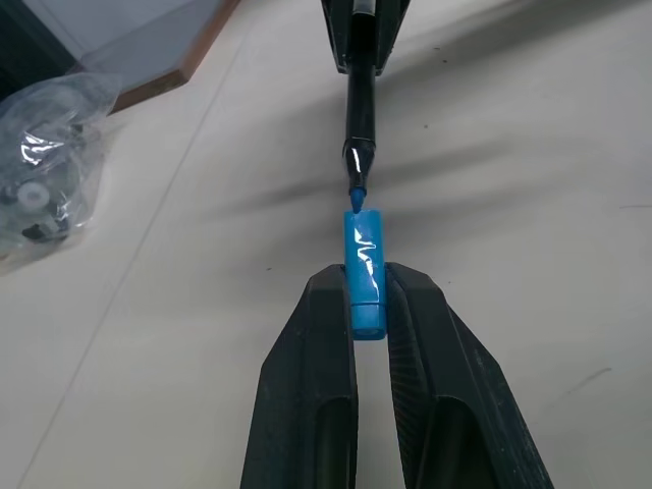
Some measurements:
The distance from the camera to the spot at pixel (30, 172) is 33 centimeters.
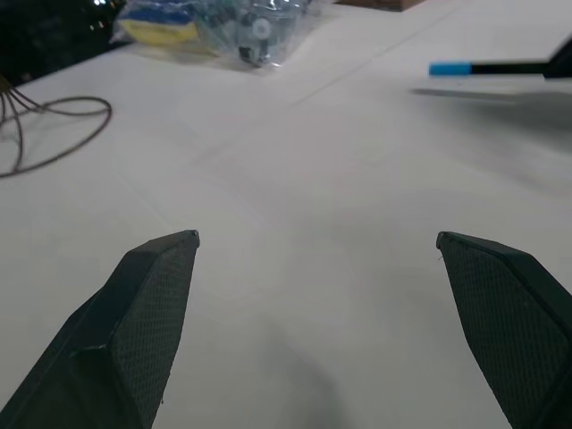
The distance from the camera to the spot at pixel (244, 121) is 34 centimeters.
